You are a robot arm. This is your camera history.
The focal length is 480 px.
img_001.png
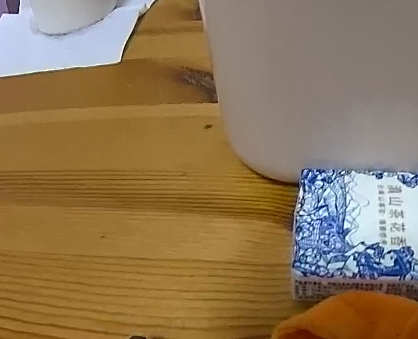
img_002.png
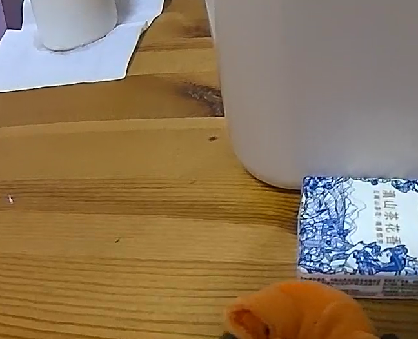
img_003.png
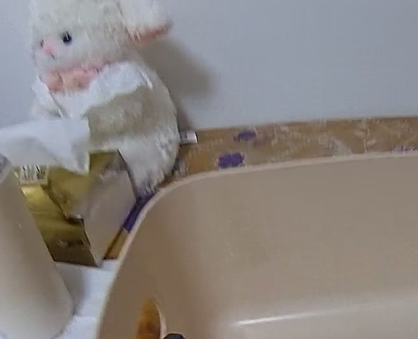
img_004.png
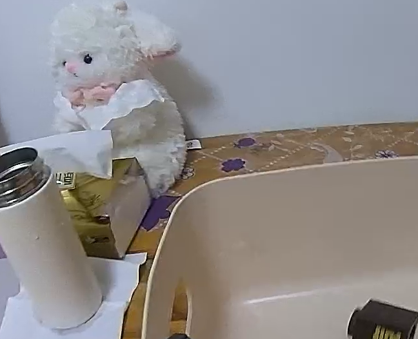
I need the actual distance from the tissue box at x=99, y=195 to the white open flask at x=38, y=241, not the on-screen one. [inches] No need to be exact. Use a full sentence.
The real-world distance between the tissue box at x=99, y=195 and the white open flask at x=38, y=241 is approximately 5 in.
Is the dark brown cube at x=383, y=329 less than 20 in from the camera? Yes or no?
yes
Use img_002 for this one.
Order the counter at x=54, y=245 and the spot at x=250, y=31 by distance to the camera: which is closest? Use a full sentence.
Checking the counter at x=54, y=245 against the spot at x=250, y=31, the one with less depth is the spot at x=250, y=31.
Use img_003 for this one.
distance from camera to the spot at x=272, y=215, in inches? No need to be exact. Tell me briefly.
The depth of the spot at x=272, y=215 is 11 in.
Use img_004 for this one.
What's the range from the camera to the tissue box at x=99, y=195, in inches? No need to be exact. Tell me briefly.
The depth of the tissue box at x=99, y=195 is 18 in.
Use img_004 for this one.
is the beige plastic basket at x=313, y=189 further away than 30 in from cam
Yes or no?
no
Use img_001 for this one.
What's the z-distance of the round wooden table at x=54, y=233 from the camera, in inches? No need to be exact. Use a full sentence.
The z-distance from the camera to the round wooden table at x=54, y=233 is 8 in.
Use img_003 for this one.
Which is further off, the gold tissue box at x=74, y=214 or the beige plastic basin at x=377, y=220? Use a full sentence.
Of the gold tissue box at x=74, y=214 and the beige plastic basin at x=377, y=220, the camera is farther from the gold tissue box.
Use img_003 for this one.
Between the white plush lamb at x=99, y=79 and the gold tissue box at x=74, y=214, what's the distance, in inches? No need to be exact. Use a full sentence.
Measured in 3D, the distance from the white plush lamb at x=99, y=79 to the gold tissue box at x=74, y=214 is 5 in.
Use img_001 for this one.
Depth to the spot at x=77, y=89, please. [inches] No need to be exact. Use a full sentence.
The distance from the camera to the spot at x=77, y=89 is 11 in.
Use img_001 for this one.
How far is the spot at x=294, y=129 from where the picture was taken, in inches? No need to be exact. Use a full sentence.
The z-distance from the camera to the spot at x=294, y=129 is 7 in.
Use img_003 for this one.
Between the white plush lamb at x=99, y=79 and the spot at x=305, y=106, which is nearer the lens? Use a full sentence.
Comparing how far the spot at x=305, y=106 and the white plush lamb at x=99, y=79 are from the camera, the nearer is the white plush lamb at x=99, y=79.
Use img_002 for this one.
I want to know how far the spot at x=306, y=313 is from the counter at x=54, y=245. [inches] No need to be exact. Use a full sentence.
The spot at x=306, y=313 and the counter at x=54, y=245 sit about 5 in from each other.
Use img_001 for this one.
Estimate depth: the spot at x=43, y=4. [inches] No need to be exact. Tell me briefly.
The scene depth at the spot at x=43, y=4 is 13 in.
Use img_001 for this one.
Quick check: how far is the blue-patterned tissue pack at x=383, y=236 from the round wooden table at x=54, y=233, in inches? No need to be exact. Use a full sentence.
A string stretched from the blue-patterned tissue pack at x=383, y=236 to the round wooden table at x=54, y=233 would measure 5 in.
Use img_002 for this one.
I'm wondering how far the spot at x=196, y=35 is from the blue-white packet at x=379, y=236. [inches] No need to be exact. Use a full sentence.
In the real scene, the blue-white packet at x=379, y=236 and the spot at x=196, y=35 are separated by 9 in, point to point.
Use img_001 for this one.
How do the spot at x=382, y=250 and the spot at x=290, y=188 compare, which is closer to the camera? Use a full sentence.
Of the spot at x=290, y=188 and the spot at x=382, y=250, the one nearer the lens is the spot at x=382, y=250.
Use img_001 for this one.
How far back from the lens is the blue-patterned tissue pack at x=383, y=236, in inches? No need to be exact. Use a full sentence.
The blue-patterned tissue pack at x=383, y=236 lies at roughly 6 in from the camera.
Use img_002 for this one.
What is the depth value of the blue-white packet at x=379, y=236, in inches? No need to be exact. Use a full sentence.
The camera is separated from the blue-white packet at x=379, y=236 by 7 in.
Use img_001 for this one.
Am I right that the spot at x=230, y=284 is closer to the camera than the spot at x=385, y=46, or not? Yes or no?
no
